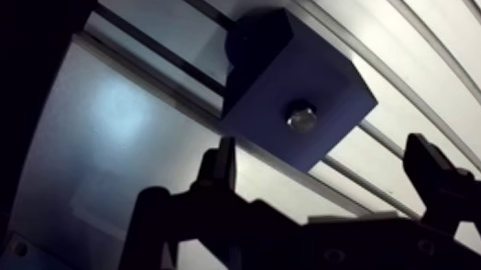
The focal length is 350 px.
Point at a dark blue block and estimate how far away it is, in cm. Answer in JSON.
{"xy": [293, 74], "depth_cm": 21.3}
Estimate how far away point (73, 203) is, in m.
0.344
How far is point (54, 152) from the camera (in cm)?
30.8
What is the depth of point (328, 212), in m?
0.357
